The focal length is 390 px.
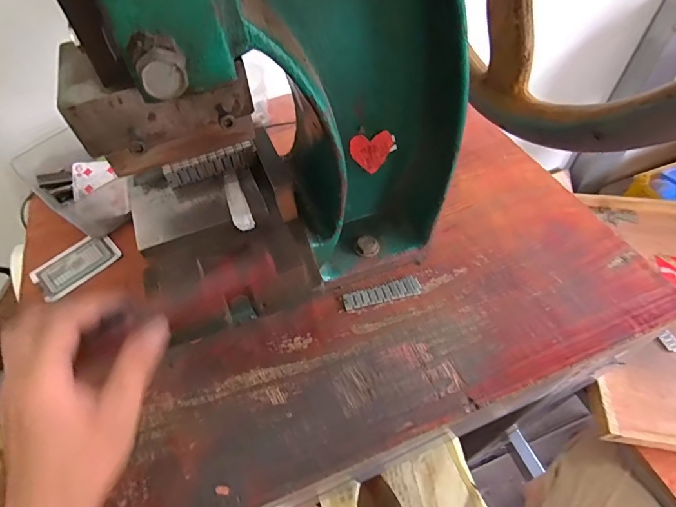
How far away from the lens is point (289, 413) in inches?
12.73

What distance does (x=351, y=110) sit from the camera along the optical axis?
0.319 metres

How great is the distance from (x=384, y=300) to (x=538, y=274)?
15.3 centimetres

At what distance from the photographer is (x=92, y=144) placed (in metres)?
0.224

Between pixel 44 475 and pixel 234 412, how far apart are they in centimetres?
15.2

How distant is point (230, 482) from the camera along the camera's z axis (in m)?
0.295

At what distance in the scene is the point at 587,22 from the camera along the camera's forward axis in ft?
2.756

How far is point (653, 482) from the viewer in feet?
1.610

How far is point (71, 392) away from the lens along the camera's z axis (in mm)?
202

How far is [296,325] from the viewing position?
0.369m

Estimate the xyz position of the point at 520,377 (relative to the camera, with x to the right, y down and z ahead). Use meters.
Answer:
(0.152, 0.103, 0.334)

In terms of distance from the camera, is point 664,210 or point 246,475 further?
point 664,210

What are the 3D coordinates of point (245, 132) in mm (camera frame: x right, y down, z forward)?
(-66, -86, 278)

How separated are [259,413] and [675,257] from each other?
683 mm

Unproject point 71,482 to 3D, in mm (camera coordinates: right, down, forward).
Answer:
(-135, 116, 194)

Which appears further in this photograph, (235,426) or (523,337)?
(523,337)

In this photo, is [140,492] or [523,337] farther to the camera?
[523,337]

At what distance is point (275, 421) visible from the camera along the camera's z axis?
0.319 metres

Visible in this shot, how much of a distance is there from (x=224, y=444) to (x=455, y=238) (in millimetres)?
293

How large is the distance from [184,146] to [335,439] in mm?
247

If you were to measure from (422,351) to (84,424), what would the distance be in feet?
0.836

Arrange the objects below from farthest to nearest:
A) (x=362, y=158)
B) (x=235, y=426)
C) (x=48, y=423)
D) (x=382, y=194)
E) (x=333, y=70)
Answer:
1. (x=382, y=194)
2. (x=362, y=158)
3. (x=235, y=426)
4. (x=333, y=70)
5. (x=48, y=423)

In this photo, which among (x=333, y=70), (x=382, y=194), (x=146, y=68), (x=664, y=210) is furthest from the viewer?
(x=664, y=210)
